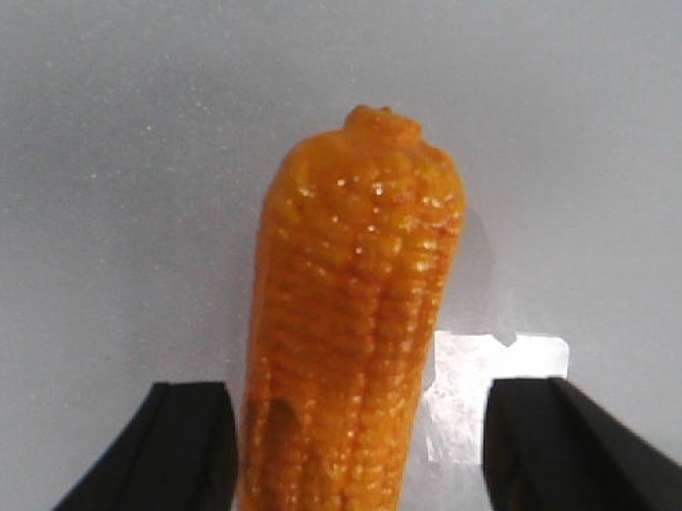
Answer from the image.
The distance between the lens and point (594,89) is 17 centimeters.
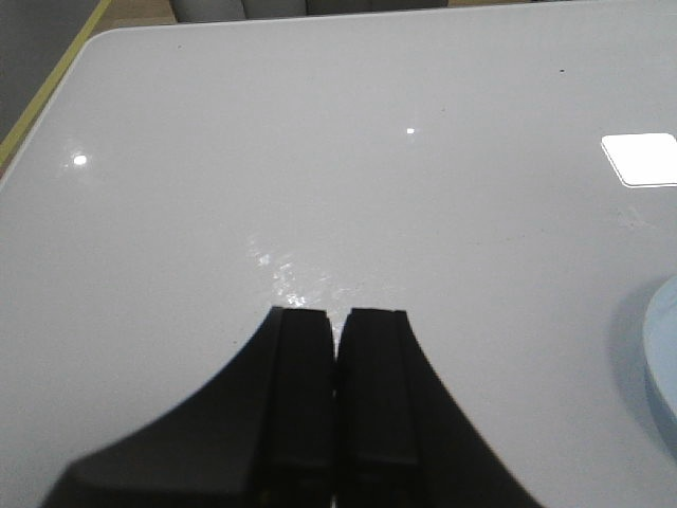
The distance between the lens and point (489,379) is 37 centimeters.
